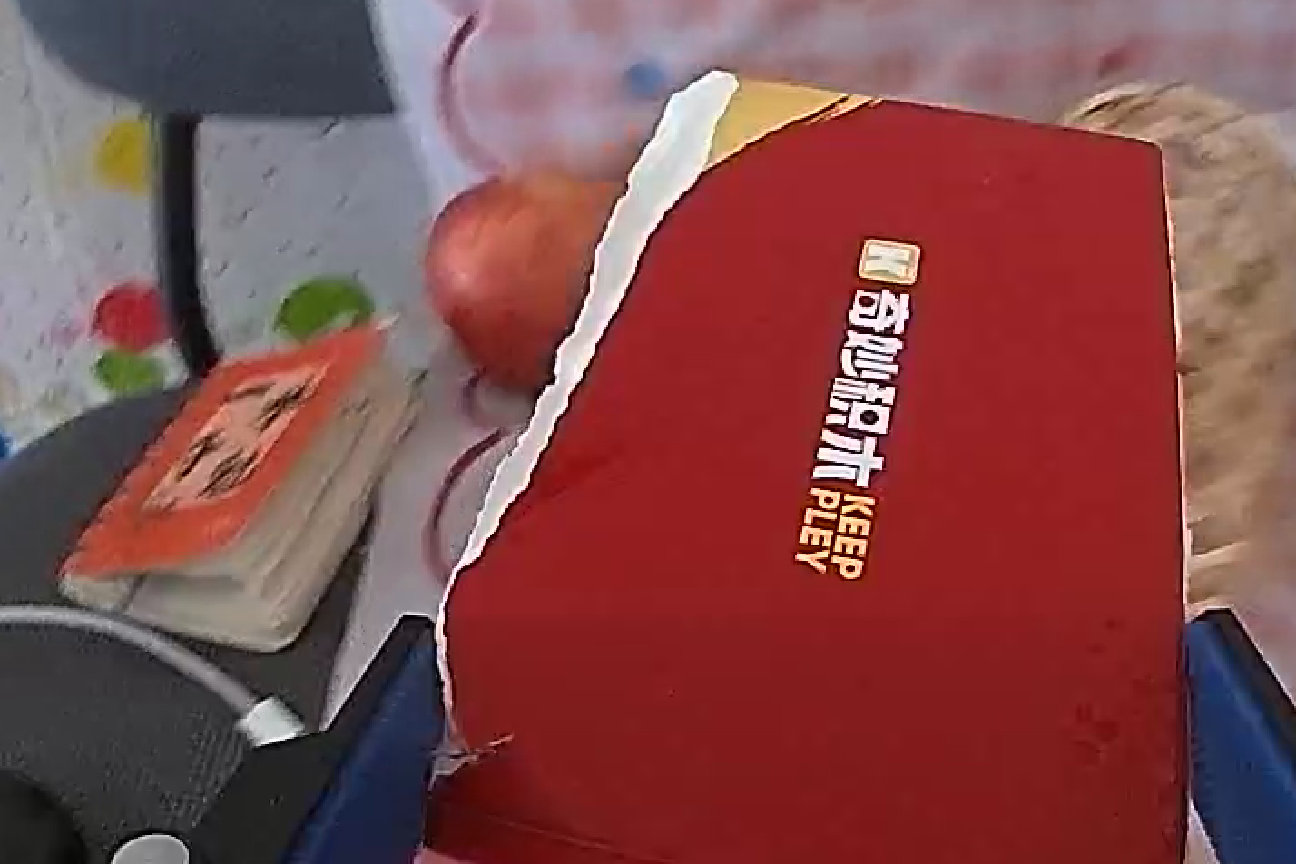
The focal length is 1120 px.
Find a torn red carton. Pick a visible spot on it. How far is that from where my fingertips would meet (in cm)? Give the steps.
Where the fingertips would meet: pixel (808, 637), depth ≈ 13.1 cm
Torn red carton: pixel (814, 627), depth ≈ 11.2 cm
Forward = object depth - fingertip depth = 11.2 - 13.1 = -1.9 cm
Right of the fingertips ≈ 0.1 cm
Down from the fingertips ≈ -0.6 cm
Total distance = √(forward² + right² + down²) = √((-1.9)² + 0.1² + (-0.6)²) = 2.0 cm
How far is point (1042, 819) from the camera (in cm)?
9.8
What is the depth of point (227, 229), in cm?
50.3
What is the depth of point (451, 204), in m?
0.346
